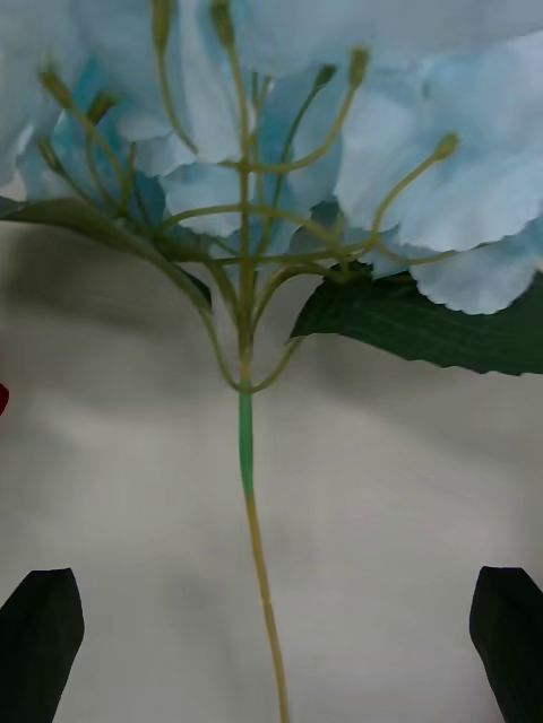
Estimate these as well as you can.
- Would you say the point at (259, 520) sits under 0.3 m away from the camera? True or false?
- true
- which is nearer, the point at (145, 356) or the point at (454, 279)
- the point at (454, 279)
- What's the 3D distance the point at (448, 639) to the point at (454, 279) in meters? No need to be exact.
- approx. 0.14 m
- quick q: the point at (217, 308) under 0.4 m from the cam? True or false?
- true
- Depth reading at the point at (448, 639) in meters? No need to be exact.
- approx. 0.17 m
